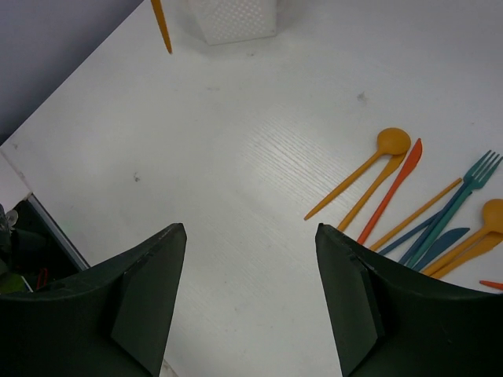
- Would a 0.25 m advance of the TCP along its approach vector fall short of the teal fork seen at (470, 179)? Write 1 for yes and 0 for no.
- 0
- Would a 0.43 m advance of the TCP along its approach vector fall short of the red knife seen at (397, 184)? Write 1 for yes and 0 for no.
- 0
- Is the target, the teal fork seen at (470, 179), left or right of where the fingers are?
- right
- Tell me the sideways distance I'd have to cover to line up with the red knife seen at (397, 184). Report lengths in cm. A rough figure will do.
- right by 18 cm
